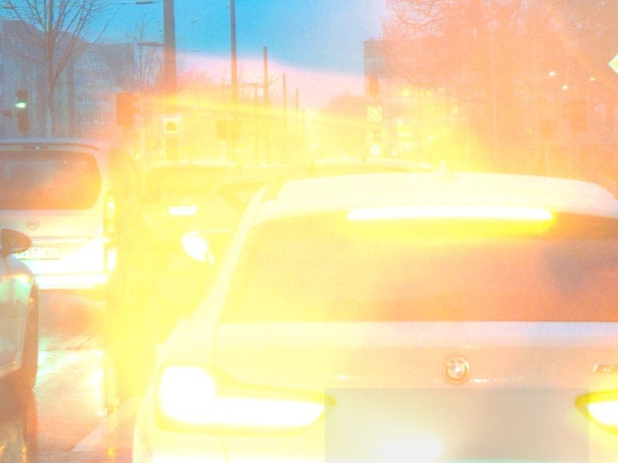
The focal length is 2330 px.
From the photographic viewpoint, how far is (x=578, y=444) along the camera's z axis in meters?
6.16

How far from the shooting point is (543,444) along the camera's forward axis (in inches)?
241

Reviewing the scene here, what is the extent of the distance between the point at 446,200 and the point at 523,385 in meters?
0.57

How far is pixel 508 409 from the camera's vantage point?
612 centimetres

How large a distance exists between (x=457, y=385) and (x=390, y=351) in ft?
0.65

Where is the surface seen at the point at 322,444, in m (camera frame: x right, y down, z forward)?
(0.03, 0.56, 6.13)

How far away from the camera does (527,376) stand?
6124 mm

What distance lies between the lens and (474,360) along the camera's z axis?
20.0 feet

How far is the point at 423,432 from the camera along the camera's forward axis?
6.14 m

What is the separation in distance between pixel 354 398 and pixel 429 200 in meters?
0.60

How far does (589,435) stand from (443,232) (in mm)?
658

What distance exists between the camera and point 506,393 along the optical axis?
20.1 ft

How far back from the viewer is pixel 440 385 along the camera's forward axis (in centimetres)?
611

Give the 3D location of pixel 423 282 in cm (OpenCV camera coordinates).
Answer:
(30, 13, 616)

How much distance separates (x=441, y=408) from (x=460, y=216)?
21.0 inches

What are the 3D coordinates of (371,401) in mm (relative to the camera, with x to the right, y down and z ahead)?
(165, 444, 6132)

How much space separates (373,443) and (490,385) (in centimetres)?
36

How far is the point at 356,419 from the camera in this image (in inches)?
242
